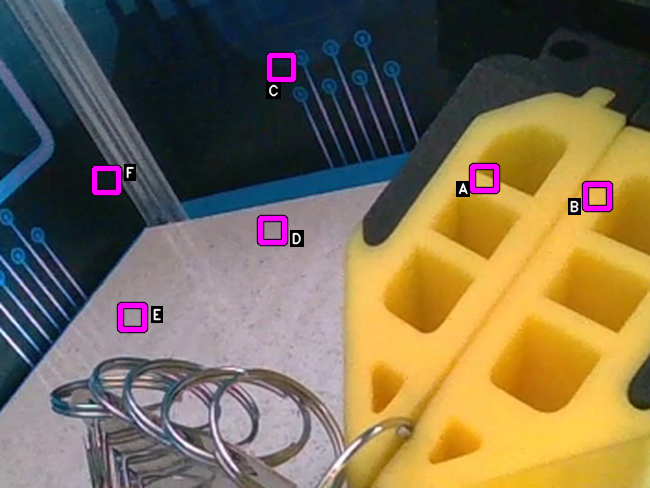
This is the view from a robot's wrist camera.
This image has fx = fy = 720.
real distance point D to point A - 26.5 inches.
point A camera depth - 4.0 inches.
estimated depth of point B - 3.7 inches.
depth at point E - 29.2 inches.
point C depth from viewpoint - 31.2 inches.
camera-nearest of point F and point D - Point D.
